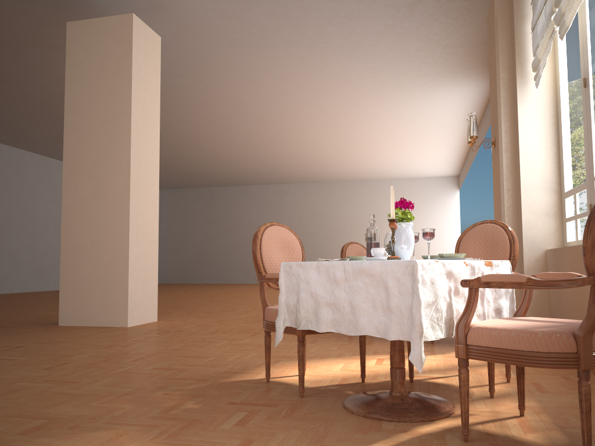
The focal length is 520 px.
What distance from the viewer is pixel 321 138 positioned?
13.5 meters

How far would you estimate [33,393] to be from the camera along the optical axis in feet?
8.89

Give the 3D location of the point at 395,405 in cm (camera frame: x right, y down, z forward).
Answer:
(44, 78, 228)

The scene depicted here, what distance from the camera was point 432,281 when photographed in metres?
1.97

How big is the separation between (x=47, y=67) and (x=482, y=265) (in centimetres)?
855

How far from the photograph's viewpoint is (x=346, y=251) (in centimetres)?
559

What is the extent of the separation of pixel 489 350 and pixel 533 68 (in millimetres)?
3905

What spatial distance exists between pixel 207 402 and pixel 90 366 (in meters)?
1.33

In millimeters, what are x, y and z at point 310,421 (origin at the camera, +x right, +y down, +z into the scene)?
(55, 815, 2184)

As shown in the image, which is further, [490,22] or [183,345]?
[490,22]

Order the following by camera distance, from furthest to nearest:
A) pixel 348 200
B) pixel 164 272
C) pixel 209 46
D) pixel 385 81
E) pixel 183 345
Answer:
pixel 164 272 → pixel 348 200 → pixel 385 81 → pixel 209 46 → pixel 183 345

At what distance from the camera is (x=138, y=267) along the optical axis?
5.97m

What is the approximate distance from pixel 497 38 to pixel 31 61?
7.11 meters

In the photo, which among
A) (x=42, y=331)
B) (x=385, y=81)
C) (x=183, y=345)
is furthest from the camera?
(x=385, y=81)

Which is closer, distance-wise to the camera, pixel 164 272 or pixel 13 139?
pixel 13 139

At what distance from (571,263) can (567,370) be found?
1110 mm

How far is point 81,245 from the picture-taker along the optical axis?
19.5 feet

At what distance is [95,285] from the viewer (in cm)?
586

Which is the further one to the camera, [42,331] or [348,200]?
[348,200]

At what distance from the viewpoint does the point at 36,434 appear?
2.03m

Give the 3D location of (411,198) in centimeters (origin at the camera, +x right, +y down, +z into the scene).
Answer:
(432, -117, 1948)

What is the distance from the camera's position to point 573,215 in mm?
4483

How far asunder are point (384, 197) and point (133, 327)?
1510 cm
